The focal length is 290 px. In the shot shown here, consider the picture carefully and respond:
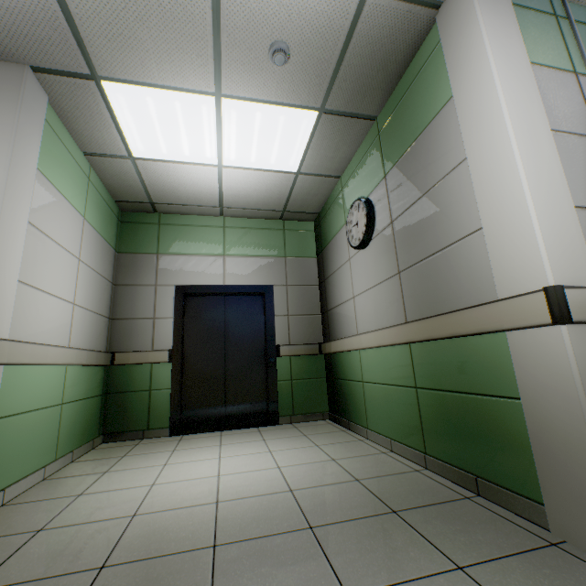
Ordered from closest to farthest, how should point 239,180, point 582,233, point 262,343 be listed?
1. point 582,233
2. point 239,180
3. point 262,343

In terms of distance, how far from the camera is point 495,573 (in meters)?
1.17

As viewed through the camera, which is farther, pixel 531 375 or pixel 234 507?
pixel 234 507

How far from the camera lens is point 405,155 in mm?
2578

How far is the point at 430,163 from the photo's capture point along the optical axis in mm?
2258

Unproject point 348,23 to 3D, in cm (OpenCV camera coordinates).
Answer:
(41, -200, 217)

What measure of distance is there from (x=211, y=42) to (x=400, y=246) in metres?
2.23

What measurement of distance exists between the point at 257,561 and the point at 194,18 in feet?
10.9

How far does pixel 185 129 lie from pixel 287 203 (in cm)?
189

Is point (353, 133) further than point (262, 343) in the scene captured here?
No

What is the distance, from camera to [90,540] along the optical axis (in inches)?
62.0

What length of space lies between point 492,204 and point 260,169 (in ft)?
9.22

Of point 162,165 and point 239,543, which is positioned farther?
point 162,165

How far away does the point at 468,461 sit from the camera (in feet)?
6.29

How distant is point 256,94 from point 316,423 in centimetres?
407

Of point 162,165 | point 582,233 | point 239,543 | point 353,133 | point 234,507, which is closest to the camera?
point 239,543

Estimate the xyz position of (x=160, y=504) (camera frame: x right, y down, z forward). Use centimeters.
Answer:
(-88, 141, 196)

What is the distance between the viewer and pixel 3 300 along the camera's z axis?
2.07 m

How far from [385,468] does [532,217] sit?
6.73 ft

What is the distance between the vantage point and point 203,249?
4.68 meters

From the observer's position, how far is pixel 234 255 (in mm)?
4766

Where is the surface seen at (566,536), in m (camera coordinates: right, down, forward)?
(1.25, 1.11, 1.34)

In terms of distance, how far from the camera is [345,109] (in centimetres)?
292
